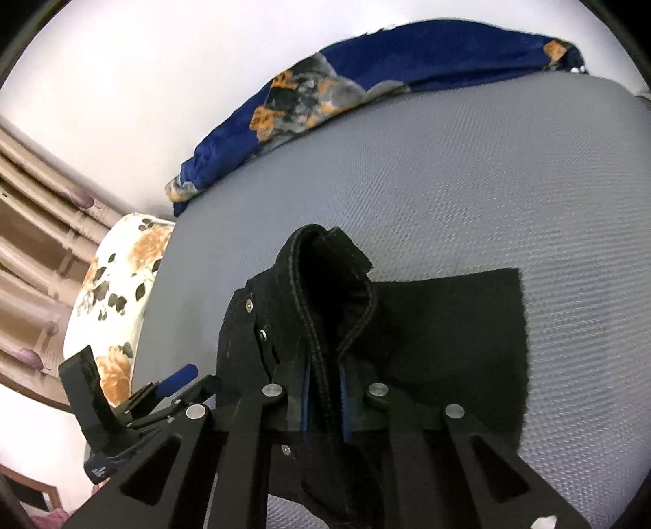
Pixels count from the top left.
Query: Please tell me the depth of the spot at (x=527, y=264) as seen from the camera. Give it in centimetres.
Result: 14.9 cm
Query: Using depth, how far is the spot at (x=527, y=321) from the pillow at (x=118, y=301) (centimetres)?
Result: 83.6 cm
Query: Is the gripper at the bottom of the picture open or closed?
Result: The gripper looks closed on some dark fabric.
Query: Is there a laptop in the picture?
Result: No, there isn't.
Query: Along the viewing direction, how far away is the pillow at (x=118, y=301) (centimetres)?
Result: 53.5 cm
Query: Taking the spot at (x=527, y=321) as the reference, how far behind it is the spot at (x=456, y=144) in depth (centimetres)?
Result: 9.1 cm
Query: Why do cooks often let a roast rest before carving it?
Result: Resting helps the meat hold on to its juices when it is cut.
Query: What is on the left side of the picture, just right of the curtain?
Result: It looks like a white pillow with a floral pattern.
